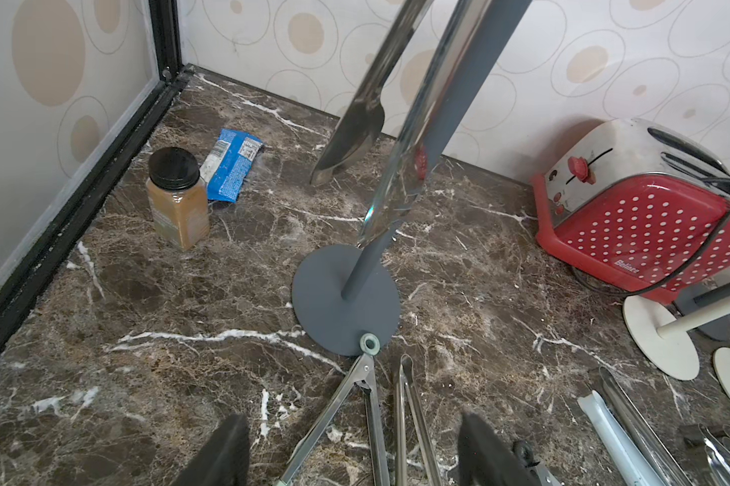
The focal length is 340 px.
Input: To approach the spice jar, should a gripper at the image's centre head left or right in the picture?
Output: Left.
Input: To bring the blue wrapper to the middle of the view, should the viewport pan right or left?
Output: Left.
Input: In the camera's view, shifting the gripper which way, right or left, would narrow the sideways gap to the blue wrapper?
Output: Left.
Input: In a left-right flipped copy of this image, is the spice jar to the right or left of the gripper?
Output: Right.
